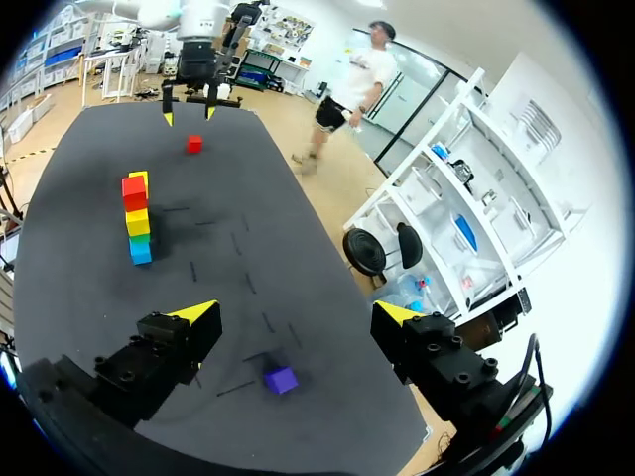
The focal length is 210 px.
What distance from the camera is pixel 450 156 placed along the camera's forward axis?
1.275 meters

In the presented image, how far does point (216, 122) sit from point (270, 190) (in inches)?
12.52

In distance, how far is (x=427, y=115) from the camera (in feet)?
7.191

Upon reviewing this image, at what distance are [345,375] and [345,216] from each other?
1663mm

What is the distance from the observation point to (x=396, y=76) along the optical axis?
2.316 m

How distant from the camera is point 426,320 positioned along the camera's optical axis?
0.072 metres

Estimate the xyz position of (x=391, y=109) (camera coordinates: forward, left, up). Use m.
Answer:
(2.603, -1.326, 1.856)

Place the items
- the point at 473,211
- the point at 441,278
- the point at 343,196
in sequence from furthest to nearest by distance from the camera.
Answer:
the point at 343,196, the point at 441,278, the point at 473,211

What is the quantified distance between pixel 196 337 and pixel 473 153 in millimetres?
1845

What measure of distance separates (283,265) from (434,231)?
1285 mm

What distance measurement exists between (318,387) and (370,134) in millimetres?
3513

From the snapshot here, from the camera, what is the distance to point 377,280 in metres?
1.616

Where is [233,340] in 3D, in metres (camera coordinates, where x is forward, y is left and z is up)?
(0.250, 0.097, -0.151)

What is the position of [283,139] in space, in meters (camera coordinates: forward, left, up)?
(2.122, 0.227, 1.001)

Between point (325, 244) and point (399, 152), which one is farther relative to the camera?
point (399, 152)

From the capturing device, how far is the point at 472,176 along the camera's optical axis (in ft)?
3.401

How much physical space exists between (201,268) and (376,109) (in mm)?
3454

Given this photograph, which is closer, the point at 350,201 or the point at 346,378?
the point at 346,378

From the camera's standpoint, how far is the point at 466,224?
115.4 centimetres

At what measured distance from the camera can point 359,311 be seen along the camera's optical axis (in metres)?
0.386

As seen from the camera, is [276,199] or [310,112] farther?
[310,112]

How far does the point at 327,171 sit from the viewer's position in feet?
7.239

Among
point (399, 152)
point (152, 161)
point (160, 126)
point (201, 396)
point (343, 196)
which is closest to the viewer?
point (201, 396)
